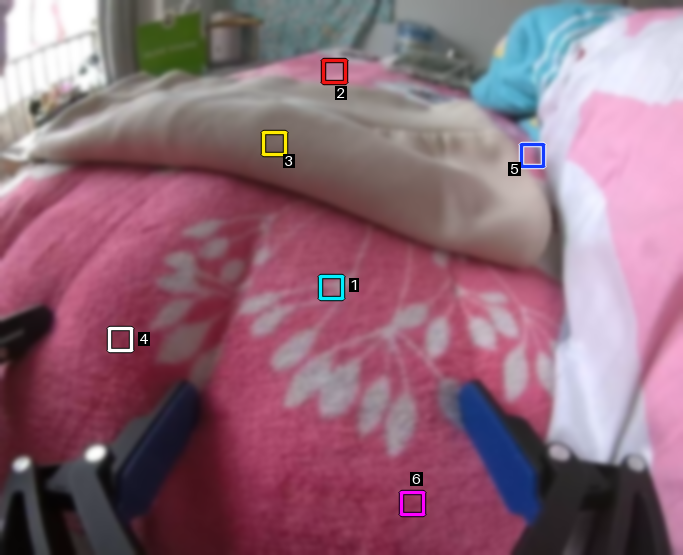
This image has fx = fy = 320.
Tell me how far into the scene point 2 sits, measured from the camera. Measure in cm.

59.8

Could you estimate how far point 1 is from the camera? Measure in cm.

14.5

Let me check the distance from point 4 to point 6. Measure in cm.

12.6

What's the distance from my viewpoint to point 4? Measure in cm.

10.4

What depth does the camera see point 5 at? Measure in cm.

36.6

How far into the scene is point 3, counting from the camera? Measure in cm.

16.5

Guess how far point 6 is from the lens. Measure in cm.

8.5

